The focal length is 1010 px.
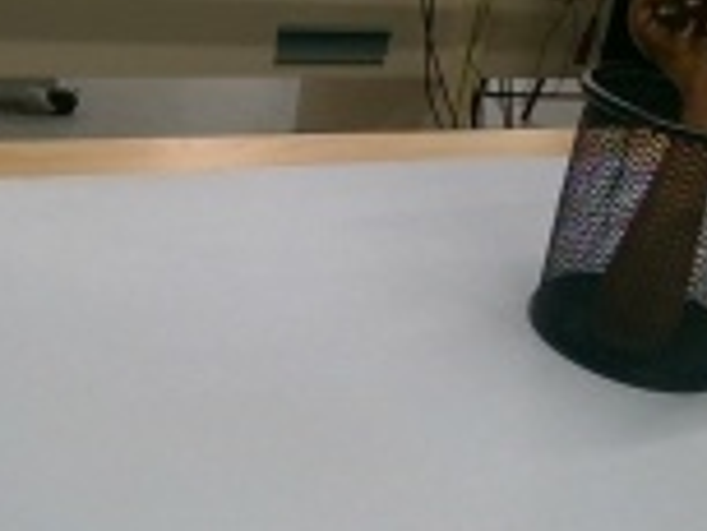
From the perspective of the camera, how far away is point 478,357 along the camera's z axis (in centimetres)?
37.1

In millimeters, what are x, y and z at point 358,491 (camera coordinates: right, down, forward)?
(1, 65, 291)

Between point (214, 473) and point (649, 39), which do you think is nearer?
point (214, 473)

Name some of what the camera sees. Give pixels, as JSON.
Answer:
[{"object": "black mesh cup", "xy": [672, 233]}]

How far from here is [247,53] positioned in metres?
1.596

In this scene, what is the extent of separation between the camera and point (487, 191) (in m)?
0.523

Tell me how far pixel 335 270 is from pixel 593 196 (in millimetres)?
111

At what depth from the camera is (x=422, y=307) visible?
39.8 cm

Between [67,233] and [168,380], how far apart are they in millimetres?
110

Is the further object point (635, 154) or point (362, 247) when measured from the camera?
point (362, 247)

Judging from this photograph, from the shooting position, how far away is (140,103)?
2293 mm

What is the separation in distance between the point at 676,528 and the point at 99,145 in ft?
1.185

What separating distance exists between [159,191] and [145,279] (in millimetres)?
85

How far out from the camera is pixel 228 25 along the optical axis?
5.111 ft

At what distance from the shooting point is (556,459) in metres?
0.322

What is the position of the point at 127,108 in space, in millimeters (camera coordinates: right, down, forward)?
(-519, -359, 2260)

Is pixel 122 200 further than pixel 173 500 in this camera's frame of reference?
Yes

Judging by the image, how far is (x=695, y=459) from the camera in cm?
33.6
